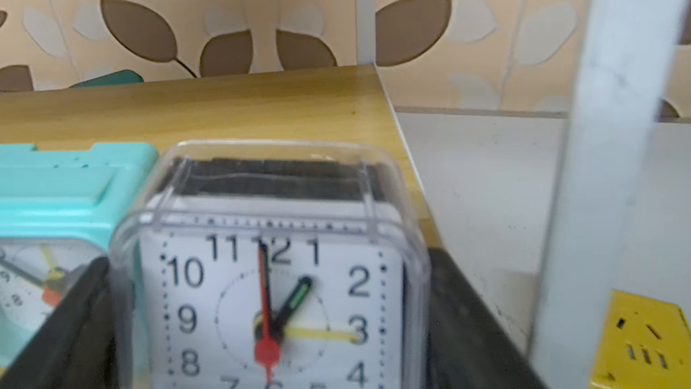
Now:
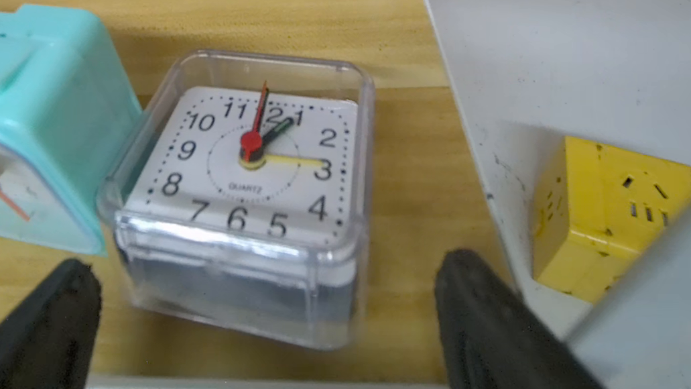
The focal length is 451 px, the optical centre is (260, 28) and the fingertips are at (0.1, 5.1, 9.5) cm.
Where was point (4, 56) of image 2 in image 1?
[92, 179]
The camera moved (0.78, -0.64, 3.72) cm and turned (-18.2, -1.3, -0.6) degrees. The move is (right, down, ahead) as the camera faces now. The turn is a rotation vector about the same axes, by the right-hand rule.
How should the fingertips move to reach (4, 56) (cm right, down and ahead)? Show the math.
In image 1: (92, 179)
Lens distortion: small
Without the rotation = (92, 179) rotated by (18.2, 1.3, 0.6) degrees = (111, 28)
Parallax in x = 111 - 4 = 107 px
Pixels from centre = 111 - 260 = -149 px
Depth = (focal length × move right - pixels from centre × move ahead) / parallax = (451 × 0.78 - (-149) × 3.72) / 107 = (351.78 - (-554.28)) / 107 = 906.06 / 107 = 8.5 cm
Right of the camera = (x - centre x) × depth / focal length = (4 - 260) × 8.5 / 451 = -4.8 cm
Down from the camera = (y - centre y) × depth / focal length = (56 - 28) × 8.5 / 451 = 0.5 cm
From the fingertips = (right, down, depth) - fingertips = (-4.8, 0.5, 8.5) - (0.1, 5.1, 9.5) = (-4.9, -4.6, -1.0) cm
Would the fingertips close on that exact spot? no
